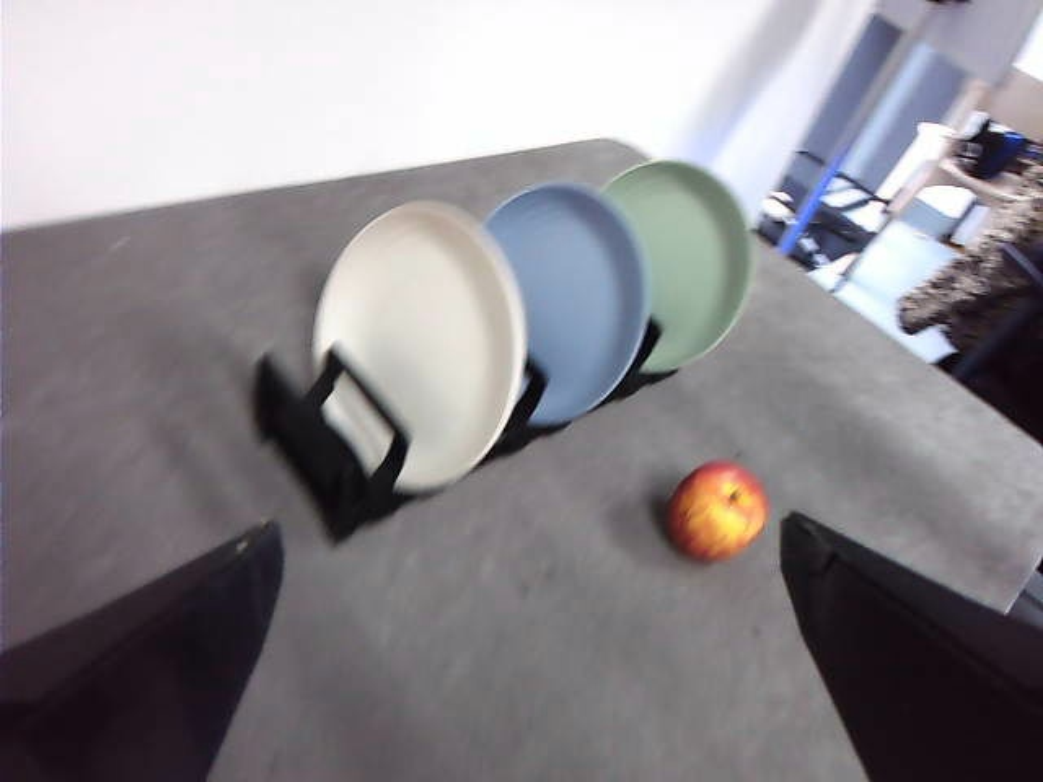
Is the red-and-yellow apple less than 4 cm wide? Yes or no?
no
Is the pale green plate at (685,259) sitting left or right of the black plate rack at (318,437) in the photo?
right
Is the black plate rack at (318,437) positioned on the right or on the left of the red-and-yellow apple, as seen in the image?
left
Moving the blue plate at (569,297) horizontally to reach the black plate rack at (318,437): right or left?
left
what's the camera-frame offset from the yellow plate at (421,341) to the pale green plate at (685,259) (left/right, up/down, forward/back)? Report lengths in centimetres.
right 23.2 cm, up 8.8 cm, forward 14.1 cm
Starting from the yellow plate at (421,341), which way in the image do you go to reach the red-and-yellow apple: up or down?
down
